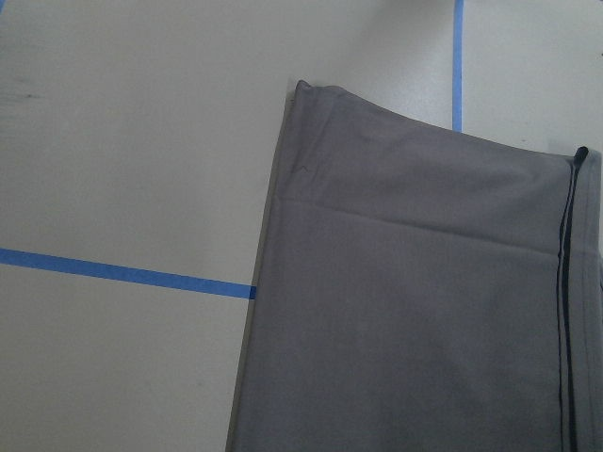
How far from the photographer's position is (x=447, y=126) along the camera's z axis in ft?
1.348

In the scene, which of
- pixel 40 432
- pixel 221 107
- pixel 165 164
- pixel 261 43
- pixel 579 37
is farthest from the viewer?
pixel 579 37

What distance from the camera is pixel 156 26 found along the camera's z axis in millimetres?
364

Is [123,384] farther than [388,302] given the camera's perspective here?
No

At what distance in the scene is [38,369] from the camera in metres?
0.281

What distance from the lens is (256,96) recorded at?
370mm

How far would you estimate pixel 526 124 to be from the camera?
0.435m

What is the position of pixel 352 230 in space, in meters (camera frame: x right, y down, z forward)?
(0.042, 0.001, 0.358)

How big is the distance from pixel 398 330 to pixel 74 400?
0.233 m

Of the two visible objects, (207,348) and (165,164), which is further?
(165,164)

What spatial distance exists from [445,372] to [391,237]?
0.375ft

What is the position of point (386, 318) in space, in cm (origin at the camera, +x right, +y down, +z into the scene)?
(6.7, 7.1, 34.5)

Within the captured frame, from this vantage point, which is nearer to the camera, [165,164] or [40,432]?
[40,432]

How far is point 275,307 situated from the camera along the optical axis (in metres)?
0.326

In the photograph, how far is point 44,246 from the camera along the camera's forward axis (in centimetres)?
30.1

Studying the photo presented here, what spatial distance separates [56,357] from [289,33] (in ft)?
1.046

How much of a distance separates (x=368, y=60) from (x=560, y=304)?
279 mm

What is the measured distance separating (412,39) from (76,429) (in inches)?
16.85

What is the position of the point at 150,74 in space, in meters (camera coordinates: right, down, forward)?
(-0.122, -0.123, 0.351)

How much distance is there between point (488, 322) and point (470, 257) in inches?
2.20

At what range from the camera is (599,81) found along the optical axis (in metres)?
0.477

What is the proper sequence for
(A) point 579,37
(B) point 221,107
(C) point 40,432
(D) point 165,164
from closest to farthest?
(C) point 40,432
(D) point 165,164
(B) point 221,107
(A) point 579,37

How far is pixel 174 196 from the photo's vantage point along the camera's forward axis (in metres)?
0.331
